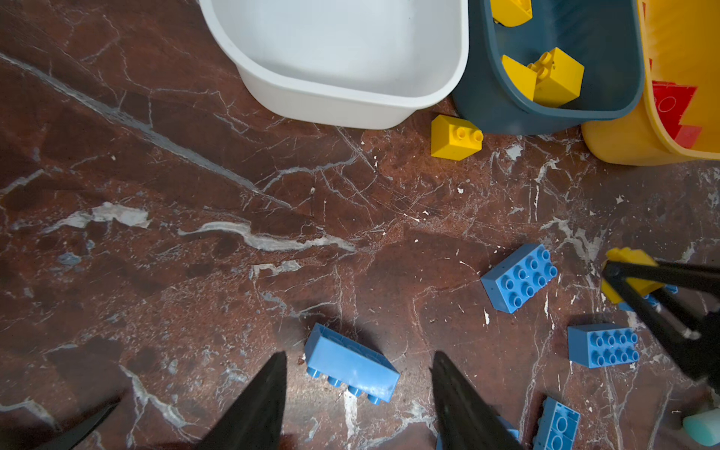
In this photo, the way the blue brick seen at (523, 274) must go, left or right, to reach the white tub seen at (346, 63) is left.
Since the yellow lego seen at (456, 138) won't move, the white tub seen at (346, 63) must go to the right in the image to meet it.
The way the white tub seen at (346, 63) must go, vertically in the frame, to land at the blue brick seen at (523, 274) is down.
